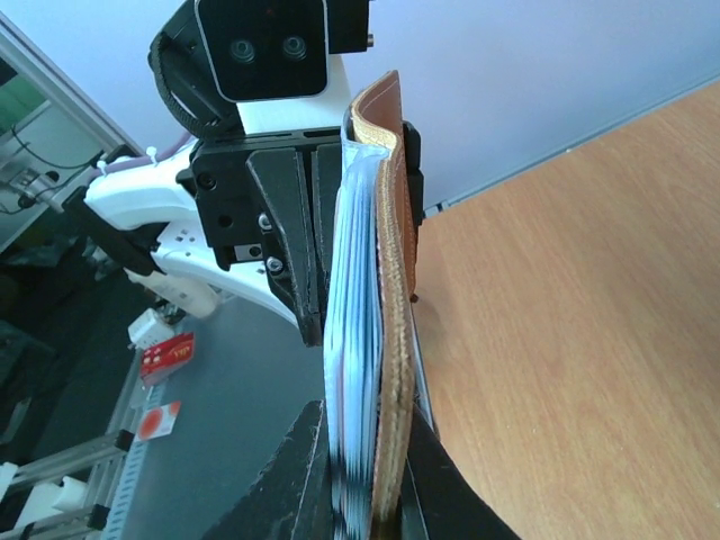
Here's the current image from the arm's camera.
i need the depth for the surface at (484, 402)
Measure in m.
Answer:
0.457 m.
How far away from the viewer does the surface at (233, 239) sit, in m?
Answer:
0.203 m.
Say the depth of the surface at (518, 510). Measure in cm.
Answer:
37.9 cm.
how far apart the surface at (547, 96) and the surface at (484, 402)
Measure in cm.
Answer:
46.1 cm.
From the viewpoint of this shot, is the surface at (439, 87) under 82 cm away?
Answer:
Yep.
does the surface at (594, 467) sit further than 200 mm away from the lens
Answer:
Yep.
